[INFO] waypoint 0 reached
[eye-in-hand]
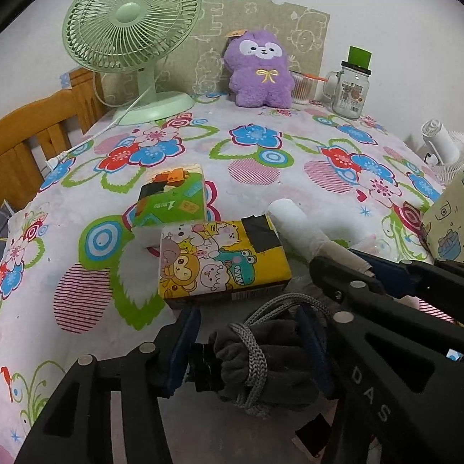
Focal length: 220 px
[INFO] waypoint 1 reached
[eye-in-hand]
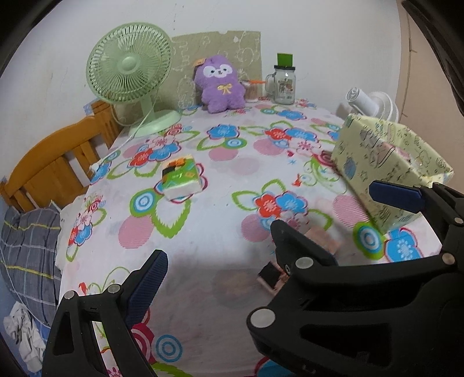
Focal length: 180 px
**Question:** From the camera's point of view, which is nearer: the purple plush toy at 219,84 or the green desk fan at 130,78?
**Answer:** Of the purple plush toy at 219,84 and the green desk fan at 130,78, the one in front from the camera's view is the green desk fan.

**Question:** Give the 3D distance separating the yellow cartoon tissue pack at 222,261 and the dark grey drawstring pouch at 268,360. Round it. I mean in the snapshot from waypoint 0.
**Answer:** A straight line from the yellow cartoon tissue pack at 222,261 to the dark grey drawstring pouch at 268,360 would be 6 cm long.

